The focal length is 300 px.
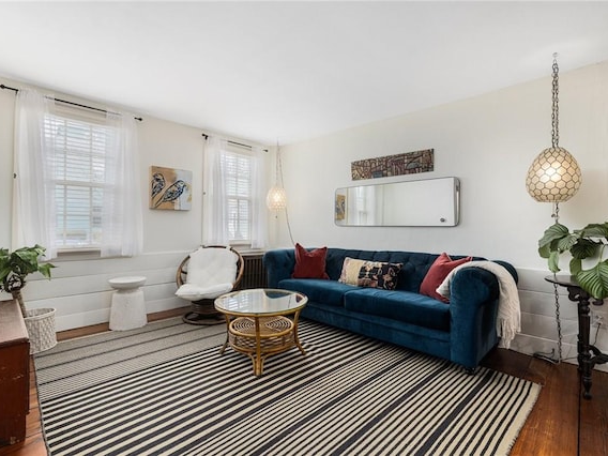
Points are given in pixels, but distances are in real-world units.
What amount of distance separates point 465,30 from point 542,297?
2289 millimetres

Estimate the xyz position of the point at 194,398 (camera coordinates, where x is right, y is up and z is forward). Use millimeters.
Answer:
(-708, -1098, 1905)

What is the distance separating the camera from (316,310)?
132 inches

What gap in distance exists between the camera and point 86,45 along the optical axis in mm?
2252

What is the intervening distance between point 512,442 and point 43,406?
266 cm

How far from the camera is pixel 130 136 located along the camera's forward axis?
137 inches

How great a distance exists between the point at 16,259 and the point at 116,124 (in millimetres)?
1775

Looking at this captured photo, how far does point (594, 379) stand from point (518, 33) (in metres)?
2.59

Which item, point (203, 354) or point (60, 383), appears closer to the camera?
point (60, 383)

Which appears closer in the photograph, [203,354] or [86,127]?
[203,354]

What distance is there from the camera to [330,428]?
1.65 metres

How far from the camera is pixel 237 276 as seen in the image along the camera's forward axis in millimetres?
3894

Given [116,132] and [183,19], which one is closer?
[183,19]

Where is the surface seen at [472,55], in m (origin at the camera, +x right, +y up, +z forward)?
(1.33, 1.37, 2.42)

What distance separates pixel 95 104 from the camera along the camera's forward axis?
3.29 m

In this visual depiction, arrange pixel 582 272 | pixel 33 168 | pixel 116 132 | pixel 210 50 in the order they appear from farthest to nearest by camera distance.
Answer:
pixel 116 132
pixel 33 168
pixel 210 50
pixel 582 272

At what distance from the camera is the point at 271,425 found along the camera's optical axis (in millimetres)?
1658

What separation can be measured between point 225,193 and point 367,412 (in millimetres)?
3419

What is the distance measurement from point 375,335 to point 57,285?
326cm

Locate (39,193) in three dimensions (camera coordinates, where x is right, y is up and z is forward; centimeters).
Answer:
(-260, 34, 286)

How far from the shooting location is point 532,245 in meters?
2.81

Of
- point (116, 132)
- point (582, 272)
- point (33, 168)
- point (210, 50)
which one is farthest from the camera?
point (116, 132)

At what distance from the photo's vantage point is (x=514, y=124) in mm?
2925
